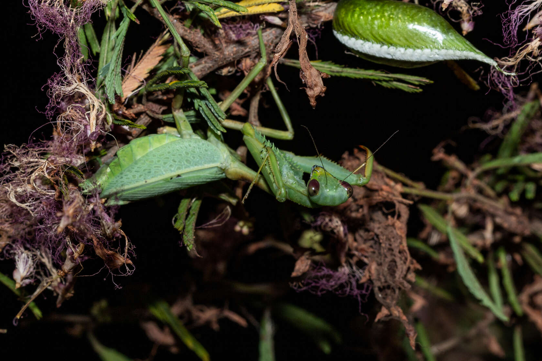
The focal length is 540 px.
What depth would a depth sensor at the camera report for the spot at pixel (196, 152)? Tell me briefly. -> About 3.5 inches from the camera.
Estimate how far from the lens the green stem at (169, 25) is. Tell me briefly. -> The green stem at (169, 25) sits about 3.1 inches away.
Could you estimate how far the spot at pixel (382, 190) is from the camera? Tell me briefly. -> Close to 4.1 inches.
